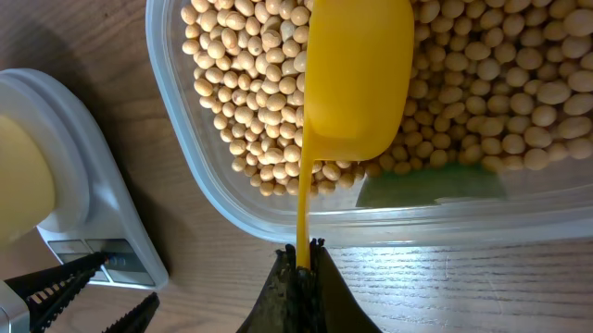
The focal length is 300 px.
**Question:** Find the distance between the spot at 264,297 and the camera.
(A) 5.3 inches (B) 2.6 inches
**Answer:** (B) 2.6 inches

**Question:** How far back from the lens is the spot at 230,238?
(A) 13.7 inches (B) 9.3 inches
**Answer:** (B) 9.3 inches

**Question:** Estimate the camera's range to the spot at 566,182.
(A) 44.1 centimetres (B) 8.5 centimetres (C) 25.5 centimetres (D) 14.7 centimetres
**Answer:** (B) 8.5 centimetres

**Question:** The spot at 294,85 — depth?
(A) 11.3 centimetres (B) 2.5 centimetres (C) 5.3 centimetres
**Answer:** (A) 11.3 centimetres

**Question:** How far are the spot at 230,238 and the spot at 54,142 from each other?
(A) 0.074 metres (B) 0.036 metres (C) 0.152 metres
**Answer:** (C) 0.152 metres

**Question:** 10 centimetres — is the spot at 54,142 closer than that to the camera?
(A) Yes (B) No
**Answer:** (B) No

